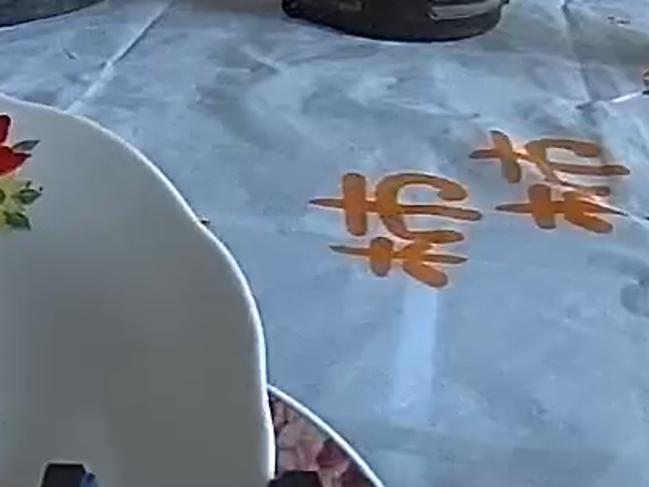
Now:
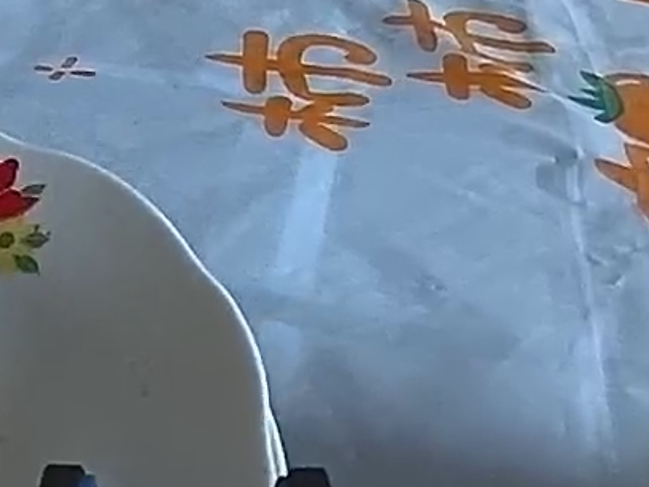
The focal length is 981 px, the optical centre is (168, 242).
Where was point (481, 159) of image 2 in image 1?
[572, 286]
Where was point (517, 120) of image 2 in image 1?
[601, 245]
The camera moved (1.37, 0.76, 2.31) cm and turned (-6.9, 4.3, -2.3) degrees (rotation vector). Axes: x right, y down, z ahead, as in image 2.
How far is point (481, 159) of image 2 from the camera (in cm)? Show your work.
In image 1: (572, 286)
Lens distortion: too large to triangulate
Estimated depth ≈ 29.2 cm
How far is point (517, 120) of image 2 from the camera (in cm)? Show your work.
In image 1: (601, 245)
Lens distortion: too large to triangulate
Estimated depth ≈ 31.2 cm
